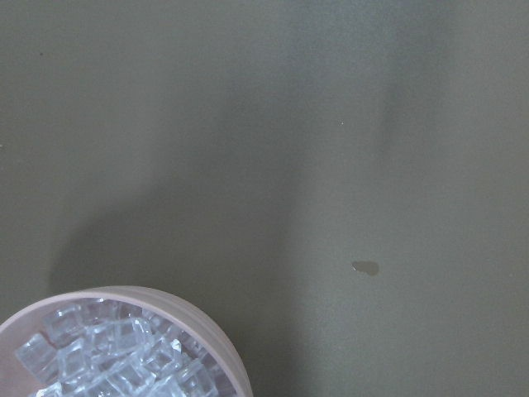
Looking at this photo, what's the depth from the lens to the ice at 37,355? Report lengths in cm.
It's roughly 28.2 cm from the lens.
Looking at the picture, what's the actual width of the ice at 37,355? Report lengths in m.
Best guess: 0.034 m.
